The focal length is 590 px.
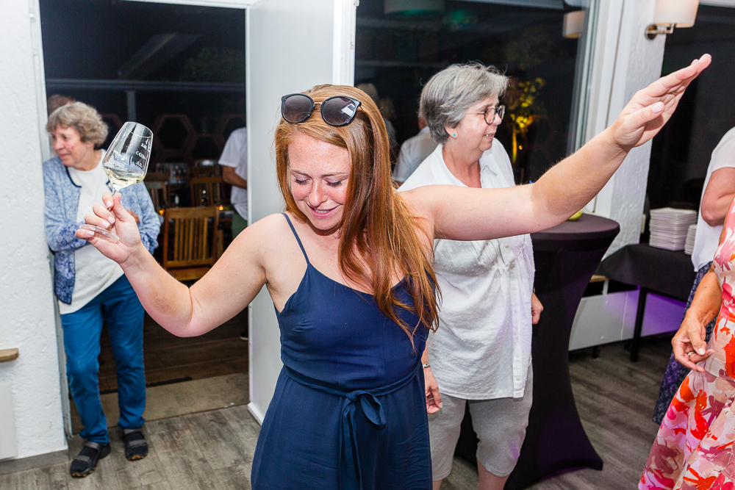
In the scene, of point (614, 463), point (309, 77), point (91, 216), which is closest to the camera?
point (91, 216)

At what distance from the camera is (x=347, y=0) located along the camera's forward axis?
79.0 inches

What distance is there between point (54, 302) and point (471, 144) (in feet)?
6.32

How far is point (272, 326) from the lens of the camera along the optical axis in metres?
2.67

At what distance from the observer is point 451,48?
6.45 meters

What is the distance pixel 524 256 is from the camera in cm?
185

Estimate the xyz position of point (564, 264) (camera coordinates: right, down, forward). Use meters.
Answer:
(0.72, 0.07, 2.13)

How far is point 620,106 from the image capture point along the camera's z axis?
379 centimetres

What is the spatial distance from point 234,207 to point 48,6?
21.3 feet

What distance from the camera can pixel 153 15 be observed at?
8539 mm

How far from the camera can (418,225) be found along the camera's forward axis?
4.13 feet

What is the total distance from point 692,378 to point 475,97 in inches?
39.7

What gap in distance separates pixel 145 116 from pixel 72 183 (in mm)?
8518

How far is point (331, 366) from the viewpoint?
1147mm

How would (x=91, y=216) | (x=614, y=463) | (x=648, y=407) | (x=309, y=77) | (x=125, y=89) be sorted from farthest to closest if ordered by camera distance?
(x=125, y=89), (x=648, y=407), (x=614, y=463), (x=309, y=77), (x=91, y=216)

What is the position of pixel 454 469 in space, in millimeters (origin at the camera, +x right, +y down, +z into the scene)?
(381, 981, 2570)

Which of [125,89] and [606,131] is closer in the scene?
[606,131]

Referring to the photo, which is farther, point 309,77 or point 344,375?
point 309,77

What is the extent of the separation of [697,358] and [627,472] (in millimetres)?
1289

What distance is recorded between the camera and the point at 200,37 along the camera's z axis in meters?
9.18

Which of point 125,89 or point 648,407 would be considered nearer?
point 648,407

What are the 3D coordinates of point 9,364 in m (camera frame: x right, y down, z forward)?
(-1.52, 0.51, 2.49)

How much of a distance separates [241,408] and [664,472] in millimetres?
2139
